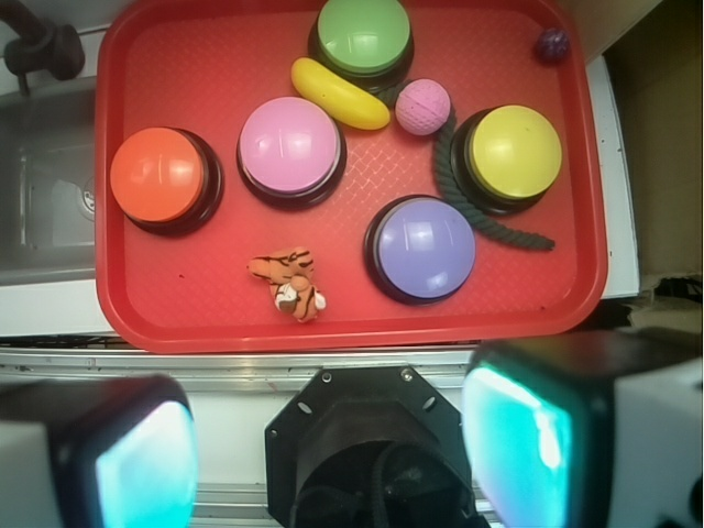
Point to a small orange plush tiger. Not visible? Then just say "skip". x=289, y=284
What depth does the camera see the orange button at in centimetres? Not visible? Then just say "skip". 26.0 cm or so.
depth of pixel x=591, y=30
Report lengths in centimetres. Around 28.1 cm.
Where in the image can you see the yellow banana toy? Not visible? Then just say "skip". x=339, y=95
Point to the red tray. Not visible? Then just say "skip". x=165, y=66
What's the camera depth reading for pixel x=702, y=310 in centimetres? I'd estimate 26.7 cm.
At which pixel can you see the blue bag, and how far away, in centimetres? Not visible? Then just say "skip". skip
